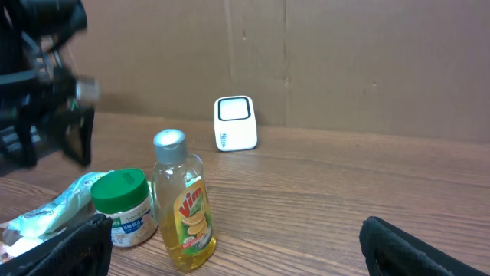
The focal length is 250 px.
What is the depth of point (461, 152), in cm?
46.8
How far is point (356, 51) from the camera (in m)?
0.518
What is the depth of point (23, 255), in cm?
6.3
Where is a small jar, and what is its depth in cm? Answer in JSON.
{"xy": [119, 191], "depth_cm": 29.9}
